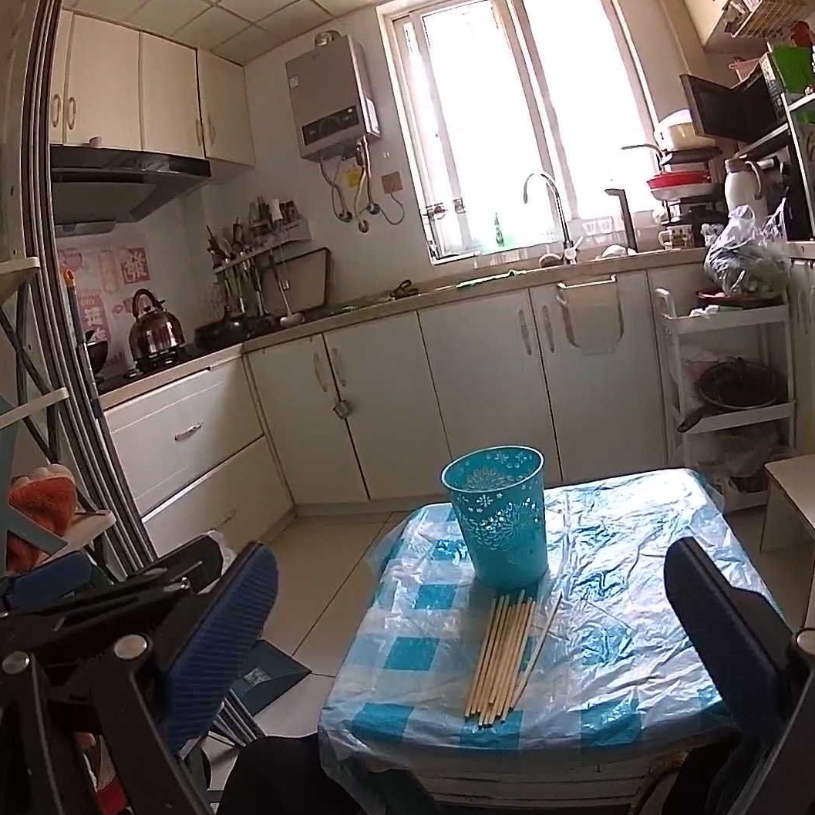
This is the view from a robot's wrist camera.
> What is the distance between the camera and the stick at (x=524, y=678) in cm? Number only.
44
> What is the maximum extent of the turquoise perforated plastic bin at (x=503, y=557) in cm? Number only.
20
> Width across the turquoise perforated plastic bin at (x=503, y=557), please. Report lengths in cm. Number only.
11
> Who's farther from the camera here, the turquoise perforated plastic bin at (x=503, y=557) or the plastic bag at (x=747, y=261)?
plastic bag
